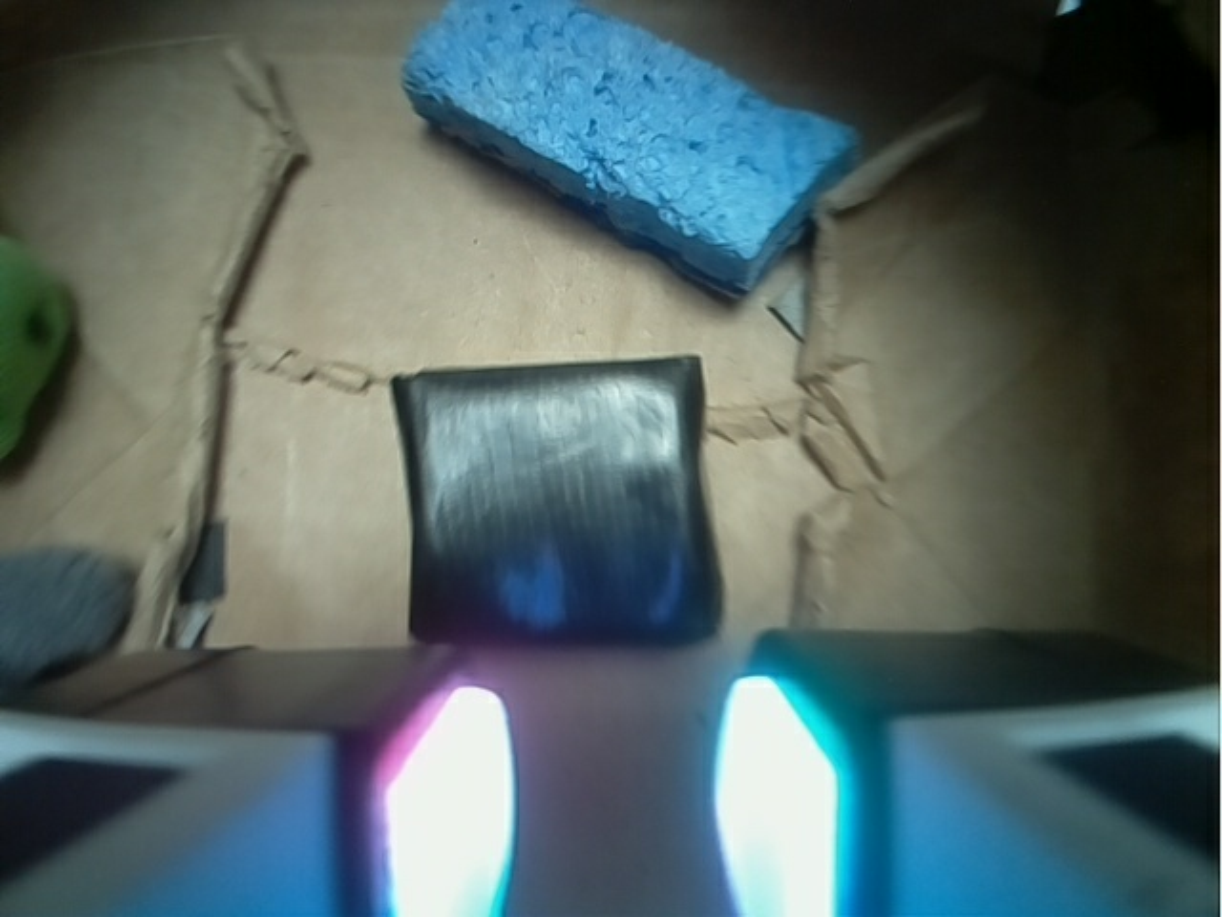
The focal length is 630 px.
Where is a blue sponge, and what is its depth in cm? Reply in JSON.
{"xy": [707, 172], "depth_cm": 9.3}
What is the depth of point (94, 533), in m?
0.104
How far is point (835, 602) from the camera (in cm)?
10.6
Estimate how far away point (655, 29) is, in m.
0.114
